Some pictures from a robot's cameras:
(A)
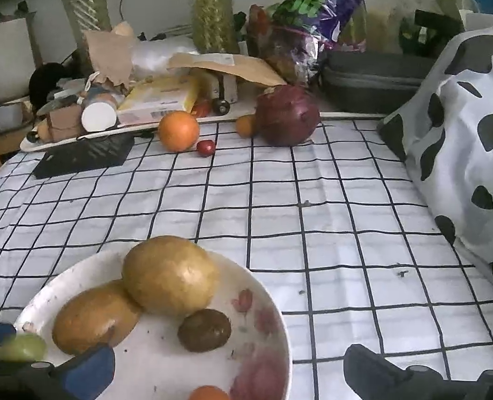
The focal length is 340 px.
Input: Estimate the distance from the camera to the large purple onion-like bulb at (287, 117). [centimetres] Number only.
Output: 38.7
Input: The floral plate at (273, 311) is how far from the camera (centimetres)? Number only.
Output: 20.6
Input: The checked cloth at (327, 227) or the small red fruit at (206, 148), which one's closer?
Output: checked cloth
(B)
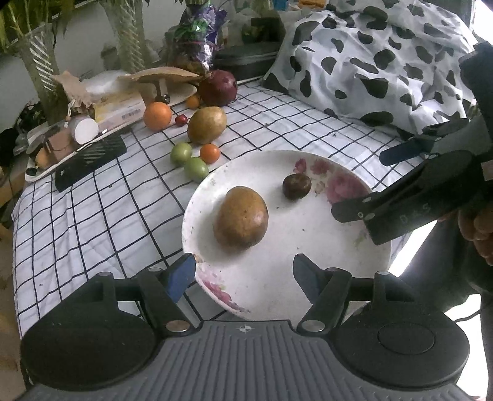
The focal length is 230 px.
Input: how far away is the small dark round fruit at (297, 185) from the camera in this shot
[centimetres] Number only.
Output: 24.3
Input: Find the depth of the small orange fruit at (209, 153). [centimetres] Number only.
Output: 30.1
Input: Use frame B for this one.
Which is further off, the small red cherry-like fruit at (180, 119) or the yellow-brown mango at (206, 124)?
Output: small red cherry-like fruit
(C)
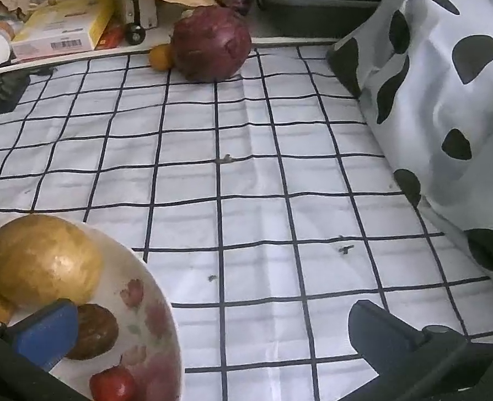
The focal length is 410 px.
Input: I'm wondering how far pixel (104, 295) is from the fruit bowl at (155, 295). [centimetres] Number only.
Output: 4.1
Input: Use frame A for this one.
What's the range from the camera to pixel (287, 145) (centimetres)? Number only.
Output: 41.7
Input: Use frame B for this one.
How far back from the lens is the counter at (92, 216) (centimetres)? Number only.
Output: 25.9
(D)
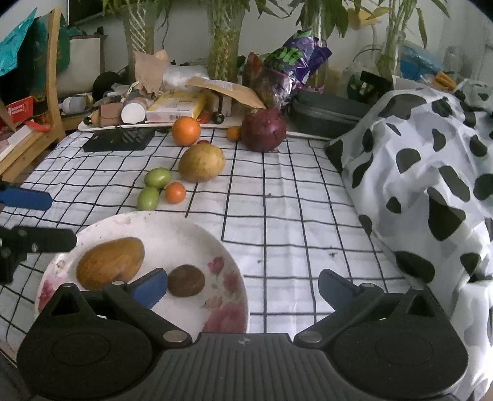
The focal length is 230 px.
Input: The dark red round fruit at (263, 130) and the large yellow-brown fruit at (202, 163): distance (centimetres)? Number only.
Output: 12.4
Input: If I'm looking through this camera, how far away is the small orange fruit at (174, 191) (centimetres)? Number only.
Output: 27.6
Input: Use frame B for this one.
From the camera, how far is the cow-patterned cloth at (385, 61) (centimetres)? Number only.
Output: 40.8
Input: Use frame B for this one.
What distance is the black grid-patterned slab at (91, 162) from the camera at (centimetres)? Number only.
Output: 32.1
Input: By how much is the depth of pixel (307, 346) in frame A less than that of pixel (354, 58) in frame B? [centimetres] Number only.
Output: 19.8
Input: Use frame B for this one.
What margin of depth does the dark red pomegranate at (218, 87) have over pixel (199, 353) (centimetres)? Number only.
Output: 33.4
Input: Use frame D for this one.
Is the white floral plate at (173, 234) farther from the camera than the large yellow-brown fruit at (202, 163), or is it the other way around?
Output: large yellow-brown fruit
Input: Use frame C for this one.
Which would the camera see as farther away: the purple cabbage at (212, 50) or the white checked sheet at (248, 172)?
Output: purple cabbage
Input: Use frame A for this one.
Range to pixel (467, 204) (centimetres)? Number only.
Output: 28.6
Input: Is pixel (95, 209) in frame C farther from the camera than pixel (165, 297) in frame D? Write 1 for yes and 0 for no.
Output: 1
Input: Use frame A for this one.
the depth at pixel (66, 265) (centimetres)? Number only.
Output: 29.8
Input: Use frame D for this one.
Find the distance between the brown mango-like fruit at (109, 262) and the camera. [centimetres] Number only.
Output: 17.4
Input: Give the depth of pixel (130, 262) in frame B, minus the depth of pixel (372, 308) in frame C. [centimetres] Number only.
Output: 9.8
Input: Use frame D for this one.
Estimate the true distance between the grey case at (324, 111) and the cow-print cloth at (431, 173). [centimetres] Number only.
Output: 22.0
